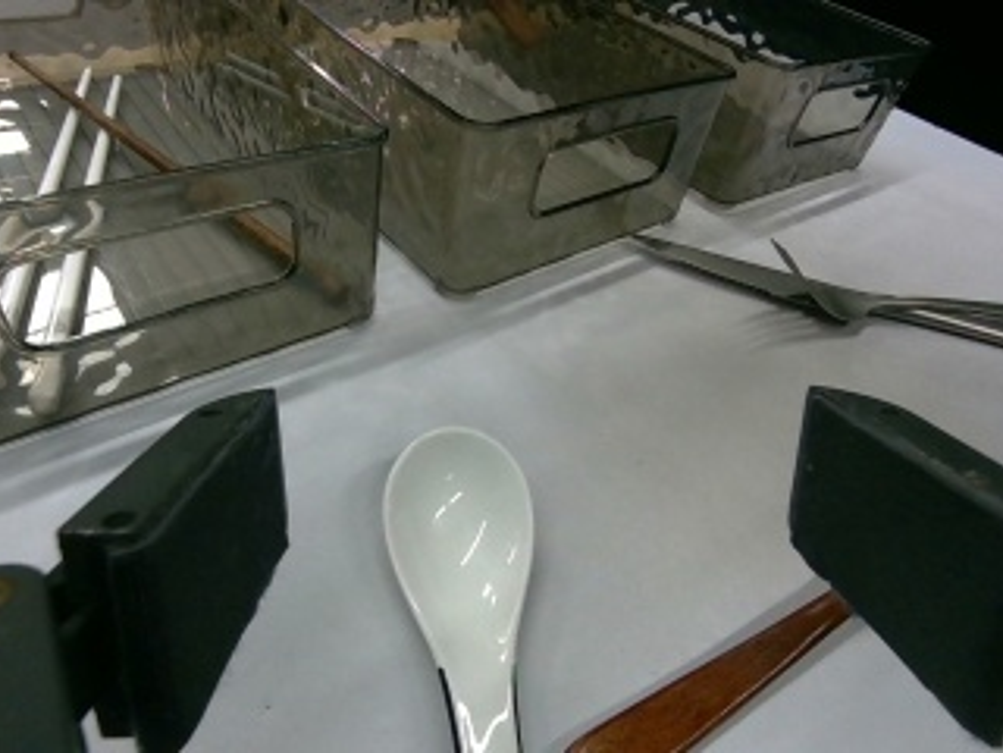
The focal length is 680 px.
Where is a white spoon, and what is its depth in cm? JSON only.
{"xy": [456, 491], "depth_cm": 19.6}
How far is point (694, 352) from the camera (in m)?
0.279
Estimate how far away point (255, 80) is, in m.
0.288
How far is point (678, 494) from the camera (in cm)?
22.6
